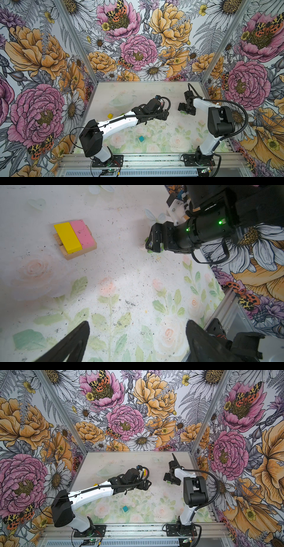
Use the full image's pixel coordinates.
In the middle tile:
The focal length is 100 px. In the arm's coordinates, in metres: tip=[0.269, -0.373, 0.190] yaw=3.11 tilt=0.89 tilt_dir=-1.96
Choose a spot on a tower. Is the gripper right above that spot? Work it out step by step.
Tower: pixel (72, 238)
Spot straight below the gripper: (109, 316)
Gap right in the image ≈ -0.099 m
Gap up in the image ≈ 0.152 m
Image right, in the arm's axes = (cos(yaw), sin(yaw)) = (cos(3.11), sin(3.11)) = (-1.000, 0.032)
Image up, in the arm's axes = (-sin(yaw), cos(yaw)) = (-0.032, -1.000)
Move = gap right × image right + gap up × image up = -0.099 × (-1.000, 0.032) + 0.152 × (-0.032, -1.000) = (0.094, -0.155) m
Target = tip + move = (0.269, -0.373) + (0.094, -0.155) = (0.363, -0.528) m
Length of the move = √(0.094² + (-0.155)²) = 0.181 m
Lined up (within 0.02 m)? 0.181 ≥ 0.02, so no
